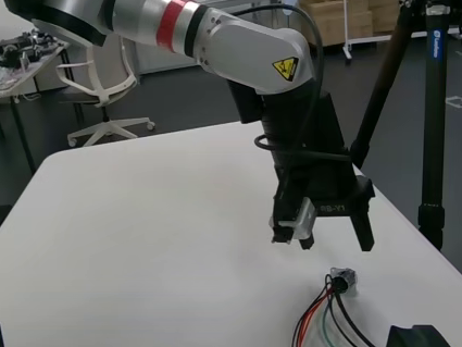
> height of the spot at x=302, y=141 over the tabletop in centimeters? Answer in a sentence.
Its height is 20.9 centimeters.
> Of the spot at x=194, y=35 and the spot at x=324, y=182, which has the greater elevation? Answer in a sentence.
The spot at x=194, y=35 is higher.
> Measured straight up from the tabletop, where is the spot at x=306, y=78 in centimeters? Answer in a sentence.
Its height is 27.8 centimeters.
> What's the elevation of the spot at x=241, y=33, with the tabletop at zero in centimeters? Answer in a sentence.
Its height is 33.6 centimeters.
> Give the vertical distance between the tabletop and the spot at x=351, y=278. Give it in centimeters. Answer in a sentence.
It's 1.6 centimeters up.
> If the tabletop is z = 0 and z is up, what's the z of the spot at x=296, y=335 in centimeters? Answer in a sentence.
It's 0.0 centimeters up.
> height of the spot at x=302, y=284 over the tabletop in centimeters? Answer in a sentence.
Its height is 0.0 centimeters.
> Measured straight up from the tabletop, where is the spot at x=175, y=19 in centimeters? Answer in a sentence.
Its height is 36.0 centimeters.
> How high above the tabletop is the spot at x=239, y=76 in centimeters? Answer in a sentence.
It's 28.9 centimeters up.
